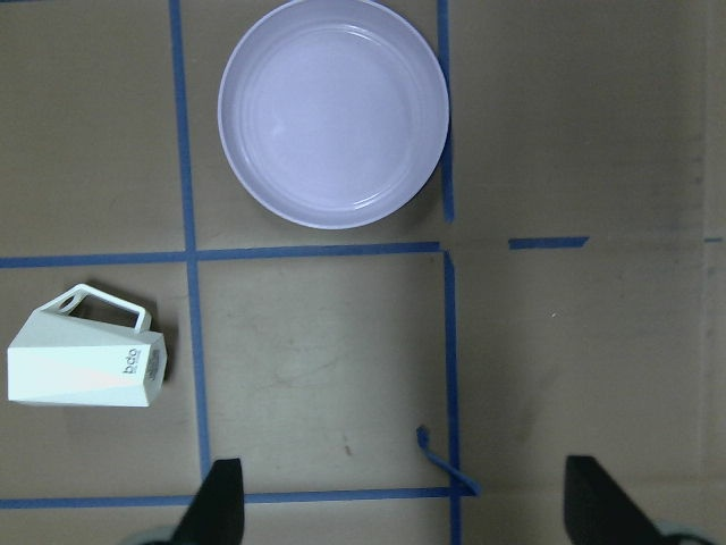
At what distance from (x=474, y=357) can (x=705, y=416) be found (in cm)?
23.2

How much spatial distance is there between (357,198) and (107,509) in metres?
0.392

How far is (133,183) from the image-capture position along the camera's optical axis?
485mm

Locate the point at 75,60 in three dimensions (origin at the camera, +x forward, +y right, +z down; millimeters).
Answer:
(476, -266, -192)

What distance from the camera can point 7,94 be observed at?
18.83 inches

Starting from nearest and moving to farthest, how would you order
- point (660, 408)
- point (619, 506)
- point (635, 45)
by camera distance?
1. point (619, 506)
2. point (635, 45)
3. point (660, 408)

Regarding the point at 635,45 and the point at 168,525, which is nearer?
the point at 635,45

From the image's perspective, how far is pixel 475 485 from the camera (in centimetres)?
50.6

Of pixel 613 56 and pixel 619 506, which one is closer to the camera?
pixel 619 506

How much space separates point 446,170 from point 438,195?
0.078 feet

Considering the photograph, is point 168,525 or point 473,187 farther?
point 168,525

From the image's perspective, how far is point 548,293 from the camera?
1.620 ft

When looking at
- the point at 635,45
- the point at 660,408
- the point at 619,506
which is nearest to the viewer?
the point at 619,506

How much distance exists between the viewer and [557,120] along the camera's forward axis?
48.0 cm

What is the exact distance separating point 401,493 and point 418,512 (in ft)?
0.085

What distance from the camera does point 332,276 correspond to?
1.617 ft

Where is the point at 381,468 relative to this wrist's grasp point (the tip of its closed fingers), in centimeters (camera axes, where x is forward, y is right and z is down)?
(34.9, 0.2, 13.3)

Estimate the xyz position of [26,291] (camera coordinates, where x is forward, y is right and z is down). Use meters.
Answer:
(0.495, -0.323, 0.019)

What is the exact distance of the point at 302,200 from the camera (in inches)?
18.82

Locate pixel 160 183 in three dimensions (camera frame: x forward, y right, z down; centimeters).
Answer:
(48.5, -19.2, -8.2)

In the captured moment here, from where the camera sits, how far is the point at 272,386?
50.3 cm

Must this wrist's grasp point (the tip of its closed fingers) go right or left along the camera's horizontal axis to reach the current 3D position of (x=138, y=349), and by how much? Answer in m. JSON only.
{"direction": "left", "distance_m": 0.206}

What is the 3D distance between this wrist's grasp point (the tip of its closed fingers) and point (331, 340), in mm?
341

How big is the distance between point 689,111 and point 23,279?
0.639 metres

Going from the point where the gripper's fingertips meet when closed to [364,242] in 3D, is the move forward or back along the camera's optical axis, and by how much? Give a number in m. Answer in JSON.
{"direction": "forward", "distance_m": 0.329}

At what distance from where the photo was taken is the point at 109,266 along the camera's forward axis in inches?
19.39

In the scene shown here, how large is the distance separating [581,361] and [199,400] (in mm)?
368
